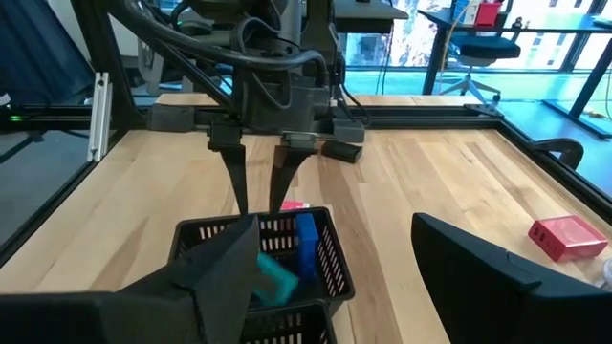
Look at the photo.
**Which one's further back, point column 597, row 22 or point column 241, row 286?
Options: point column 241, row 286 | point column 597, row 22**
point column 597, row 22

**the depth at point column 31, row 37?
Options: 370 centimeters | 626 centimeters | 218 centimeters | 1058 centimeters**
218 centimeters

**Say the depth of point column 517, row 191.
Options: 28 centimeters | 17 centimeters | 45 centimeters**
45 centimeters

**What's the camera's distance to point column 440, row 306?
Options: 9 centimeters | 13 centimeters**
9 centimeters

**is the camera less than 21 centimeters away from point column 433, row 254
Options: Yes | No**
Yes

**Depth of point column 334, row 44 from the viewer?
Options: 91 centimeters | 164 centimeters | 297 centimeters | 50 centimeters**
50 centimeters

